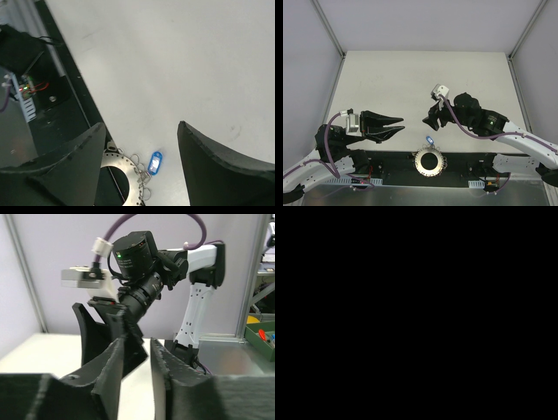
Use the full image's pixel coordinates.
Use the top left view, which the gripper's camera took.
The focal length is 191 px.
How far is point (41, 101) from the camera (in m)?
0.457
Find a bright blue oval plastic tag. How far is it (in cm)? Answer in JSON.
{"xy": [155, 163], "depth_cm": 38.7}
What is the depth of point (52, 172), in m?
0.062
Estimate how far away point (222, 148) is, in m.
0.090
